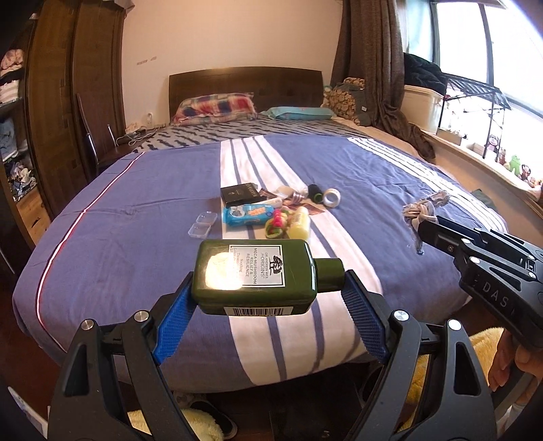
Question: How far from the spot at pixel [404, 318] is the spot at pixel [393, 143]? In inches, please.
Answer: 52.5 in

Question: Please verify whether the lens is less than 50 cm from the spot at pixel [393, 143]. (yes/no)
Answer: No

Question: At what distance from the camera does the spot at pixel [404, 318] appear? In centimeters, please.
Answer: 6.5 cm

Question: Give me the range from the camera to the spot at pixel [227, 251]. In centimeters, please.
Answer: 11.1 cm

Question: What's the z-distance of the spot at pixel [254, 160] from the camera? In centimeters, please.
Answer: 65.8 cm

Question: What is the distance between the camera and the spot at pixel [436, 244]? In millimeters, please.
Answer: 124 mm

